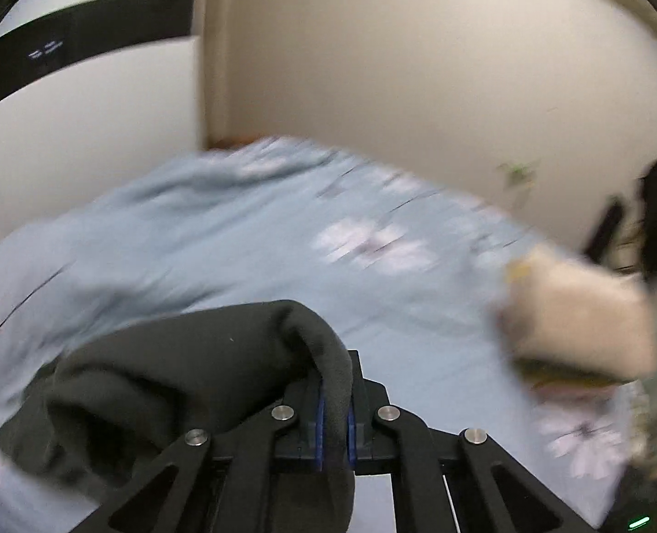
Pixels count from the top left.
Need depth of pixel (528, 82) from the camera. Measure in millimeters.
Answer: 1066 millimeters.
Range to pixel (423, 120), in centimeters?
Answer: It's 157.8 centimeters away.
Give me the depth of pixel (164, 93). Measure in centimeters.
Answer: Maybe 96.7 centimeters.
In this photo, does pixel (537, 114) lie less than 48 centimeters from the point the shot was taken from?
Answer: no
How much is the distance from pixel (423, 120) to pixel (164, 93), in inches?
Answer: Approximately 58.9 inches.
